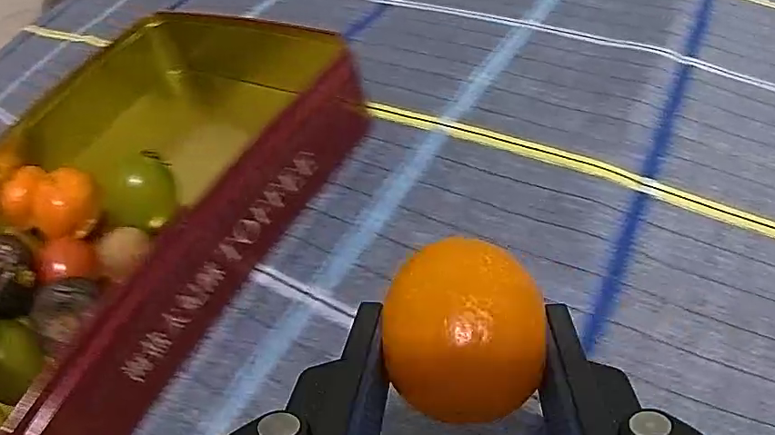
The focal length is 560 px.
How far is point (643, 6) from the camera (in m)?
0.347
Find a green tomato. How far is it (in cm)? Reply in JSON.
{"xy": [143, 184], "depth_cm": 22.6}
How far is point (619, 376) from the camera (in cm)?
8.9
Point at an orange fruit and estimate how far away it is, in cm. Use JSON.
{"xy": [461, 307], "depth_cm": 9.8}
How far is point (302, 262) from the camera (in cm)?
22.5
